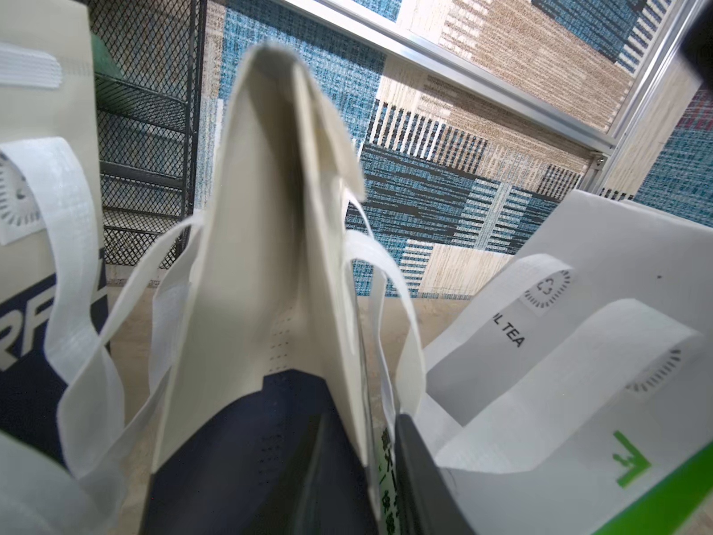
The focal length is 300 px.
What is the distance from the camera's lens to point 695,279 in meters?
0.114

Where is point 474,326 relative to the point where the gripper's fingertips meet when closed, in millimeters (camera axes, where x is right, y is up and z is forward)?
(67, 16, 78)

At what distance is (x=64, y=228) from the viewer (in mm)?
106

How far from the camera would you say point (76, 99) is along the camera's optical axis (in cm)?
11.0

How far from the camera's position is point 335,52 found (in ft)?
1.326

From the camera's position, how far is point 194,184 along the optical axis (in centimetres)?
41.1

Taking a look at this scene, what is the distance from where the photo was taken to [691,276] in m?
0.116

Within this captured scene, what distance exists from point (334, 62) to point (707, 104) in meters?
0.683

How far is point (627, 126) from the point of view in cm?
61.5

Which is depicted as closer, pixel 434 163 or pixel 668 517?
pixel 668 517

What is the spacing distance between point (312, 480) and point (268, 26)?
450 millimetres

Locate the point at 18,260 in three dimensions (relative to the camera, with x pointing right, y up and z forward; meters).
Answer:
(-0.108, 0.002, 0.099)

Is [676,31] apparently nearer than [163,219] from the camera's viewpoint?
No

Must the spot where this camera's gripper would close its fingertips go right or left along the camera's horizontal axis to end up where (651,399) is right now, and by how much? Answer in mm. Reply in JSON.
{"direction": "right", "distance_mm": 110}

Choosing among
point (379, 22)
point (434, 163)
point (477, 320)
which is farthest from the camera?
point (434, 163)

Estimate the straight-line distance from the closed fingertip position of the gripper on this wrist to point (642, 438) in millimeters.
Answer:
106

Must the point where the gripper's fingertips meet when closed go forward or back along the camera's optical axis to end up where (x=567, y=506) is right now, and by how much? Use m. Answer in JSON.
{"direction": "forward", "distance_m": 0.023}

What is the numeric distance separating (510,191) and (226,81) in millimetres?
562

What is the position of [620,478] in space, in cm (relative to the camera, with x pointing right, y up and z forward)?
(10.0, -7.4, 11.2)

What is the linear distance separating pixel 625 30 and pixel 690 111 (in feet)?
0.618

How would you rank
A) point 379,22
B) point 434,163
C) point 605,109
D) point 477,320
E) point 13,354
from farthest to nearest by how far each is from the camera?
point 605,109 > point 434,163 > point 379,22 > point 477,320 > point 13,354

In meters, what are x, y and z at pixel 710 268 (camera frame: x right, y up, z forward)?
(0.137, 0.000, 0.112)

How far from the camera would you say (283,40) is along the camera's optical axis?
37.9 cm

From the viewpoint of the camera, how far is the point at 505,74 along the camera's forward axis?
1.638ft

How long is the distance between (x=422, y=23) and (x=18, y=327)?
0.516 meters

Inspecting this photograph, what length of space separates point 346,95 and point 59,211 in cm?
40.7
